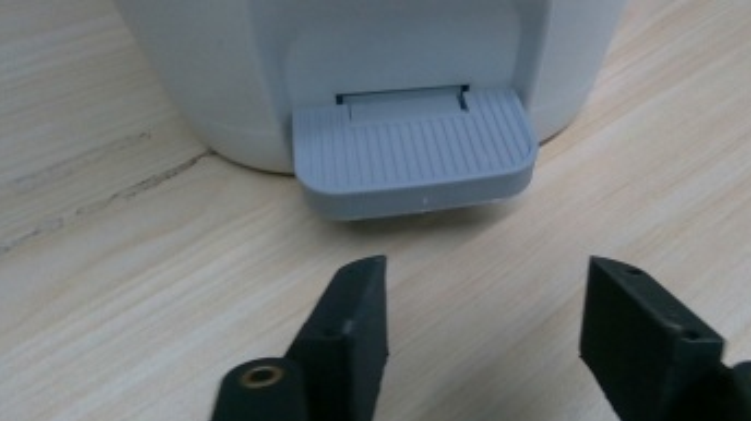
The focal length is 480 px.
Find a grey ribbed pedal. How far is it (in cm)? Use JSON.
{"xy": [413, 153], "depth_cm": 13.0}
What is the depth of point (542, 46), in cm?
13.2
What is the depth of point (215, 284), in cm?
13.9
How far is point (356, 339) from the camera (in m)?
0.074
